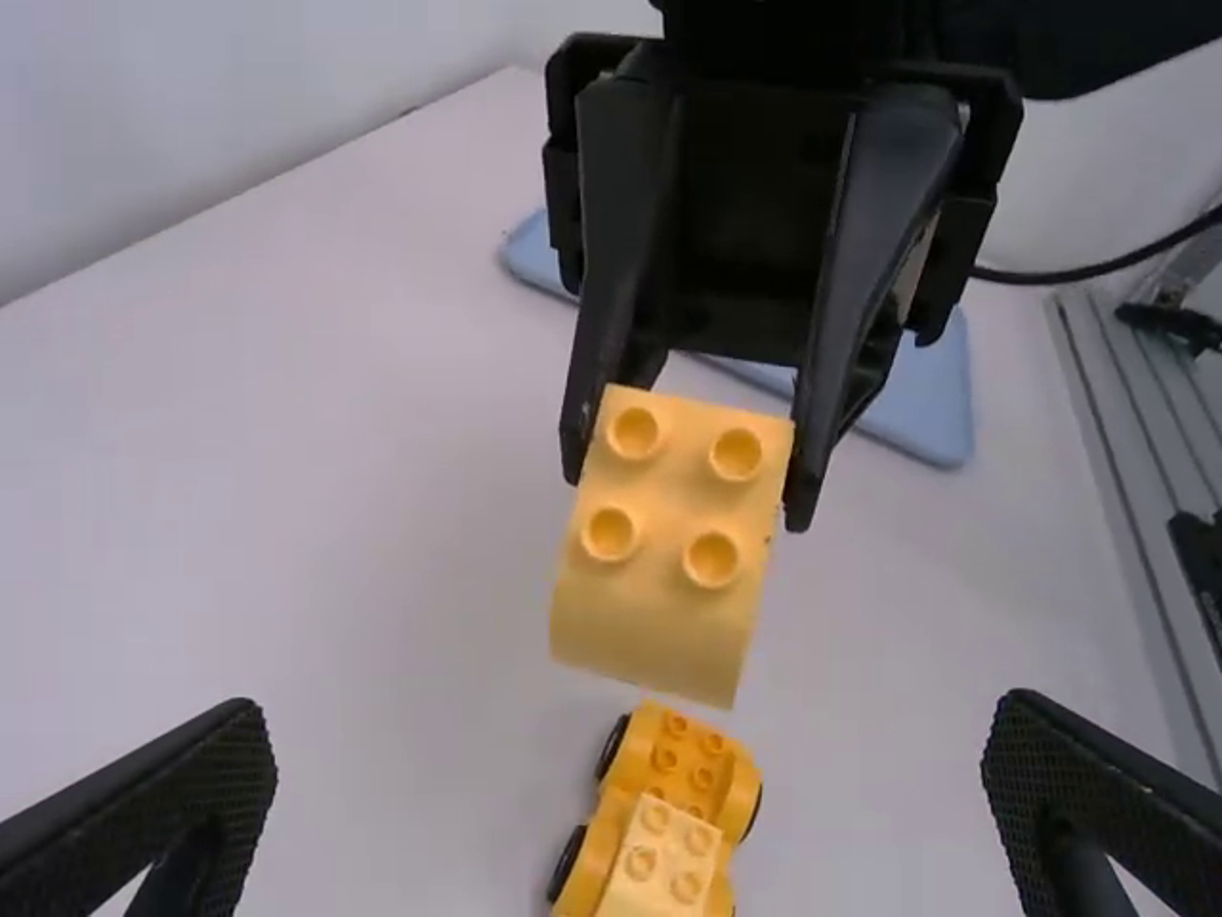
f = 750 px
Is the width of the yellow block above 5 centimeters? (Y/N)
N
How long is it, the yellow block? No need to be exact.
5 centimeters
